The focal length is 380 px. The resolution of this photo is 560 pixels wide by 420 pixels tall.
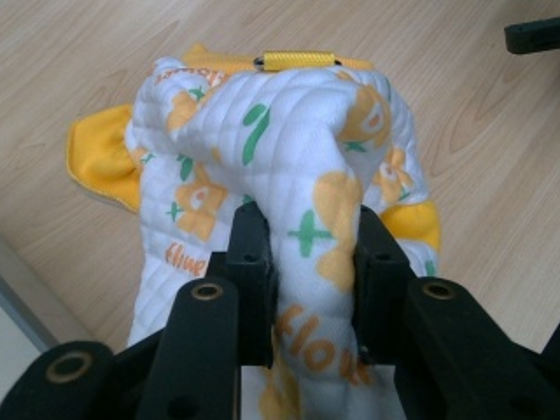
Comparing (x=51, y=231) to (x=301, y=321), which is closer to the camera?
(x=301, y=321)

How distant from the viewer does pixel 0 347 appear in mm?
271

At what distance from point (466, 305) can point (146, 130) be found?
5.69 inches

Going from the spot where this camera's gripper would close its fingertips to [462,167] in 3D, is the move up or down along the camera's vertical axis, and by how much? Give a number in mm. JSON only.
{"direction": "up", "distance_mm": 43}

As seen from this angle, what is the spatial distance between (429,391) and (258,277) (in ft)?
0.120

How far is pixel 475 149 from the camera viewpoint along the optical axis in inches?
12.72

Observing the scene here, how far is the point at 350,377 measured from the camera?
8.3 centimetres

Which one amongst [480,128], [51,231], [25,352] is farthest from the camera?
[480,128]

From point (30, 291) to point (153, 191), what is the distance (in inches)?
5.99

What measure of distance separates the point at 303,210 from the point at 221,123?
0.037m

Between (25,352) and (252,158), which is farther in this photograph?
(25,352)

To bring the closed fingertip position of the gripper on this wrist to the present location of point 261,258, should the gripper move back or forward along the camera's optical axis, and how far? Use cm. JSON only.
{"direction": "back", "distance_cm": 3.5}

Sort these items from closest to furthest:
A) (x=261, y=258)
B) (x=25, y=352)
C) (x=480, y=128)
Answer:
1. (x=261, y=258)
2. (x=25, y=352)
3. (x=480, y=128)

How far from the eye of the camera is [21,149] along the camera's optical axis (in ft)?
1.044

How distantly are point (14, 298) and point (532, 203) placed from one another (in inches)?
14.62

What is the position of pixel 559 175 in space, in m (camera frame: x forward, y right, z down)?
(0.318, 0.227, -0.028)

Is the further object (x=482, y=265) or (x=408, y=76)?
(x=408, y=76)

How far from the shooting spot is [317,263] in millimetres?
82

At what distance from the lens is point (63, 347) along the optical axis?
2.35 inches

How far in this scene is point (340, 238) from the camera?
0.084m

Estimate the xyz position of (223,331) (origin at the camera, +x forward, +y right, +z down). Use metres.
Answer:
(0.061, -0.009, 0.020)

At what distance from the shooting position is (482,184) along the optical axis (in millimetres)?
314

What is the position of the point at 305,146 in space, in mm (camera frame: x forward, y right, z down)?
(85, 6, -14)

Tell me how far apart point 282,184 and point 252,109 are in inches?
0.89

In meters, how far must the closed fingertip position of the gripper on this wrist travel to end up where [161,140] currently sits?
0.080

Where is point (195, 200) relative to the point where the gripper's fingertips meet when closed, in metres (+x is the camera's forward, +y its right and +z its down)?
(0.025, -0.036, -0.011)

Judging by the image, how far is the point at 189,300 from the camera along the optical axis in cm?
6.9
